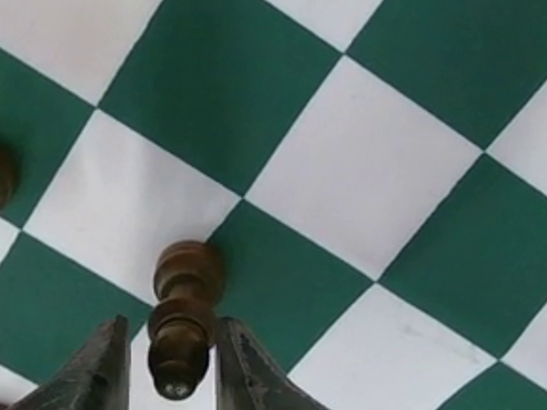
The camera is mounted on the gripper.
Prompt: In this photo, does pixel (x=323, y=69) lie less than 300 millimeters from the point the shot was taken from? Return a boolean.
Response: True

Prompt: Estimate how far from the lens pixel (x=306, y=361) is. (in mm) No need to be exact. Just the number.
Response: 184

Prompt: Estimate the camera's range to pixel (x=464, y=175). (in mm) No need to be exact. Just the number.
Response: 167

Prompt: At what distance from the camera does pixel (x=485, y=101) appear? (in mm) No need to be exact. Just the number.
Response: 161

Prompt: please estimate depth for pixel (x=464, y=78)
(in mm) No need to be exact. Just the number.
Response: 159

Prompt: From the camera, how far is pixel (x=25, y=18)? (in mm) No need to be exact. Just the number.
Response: 150

